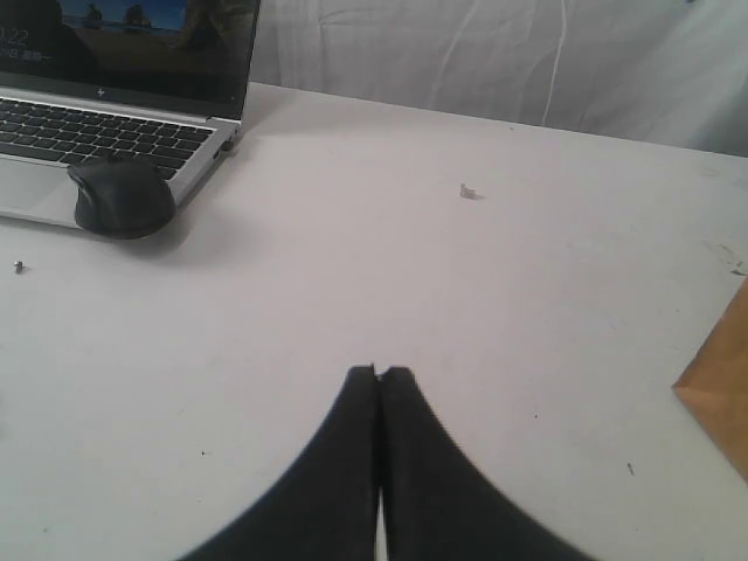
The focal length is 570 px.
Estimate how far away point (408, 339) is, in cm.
39.1
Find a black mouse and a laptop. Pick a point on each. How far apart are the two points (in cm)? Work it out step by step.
Black mouse: pixel (124, 198), depth ≈ 42.1 cm
Laptop: pixel (116, 94), depth ≈ 61.5 cm
Gap across the image ≈ 15.8 cm
Depth gap = 61.5 - 42.1 = 19.4 cm
Straight-line distance = √(gap across the image² + depth gap²) = √(15.8² + 19.4²) = 25.0 cm
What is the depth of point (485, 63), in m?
0.768
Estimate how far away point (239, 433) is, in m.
0.318
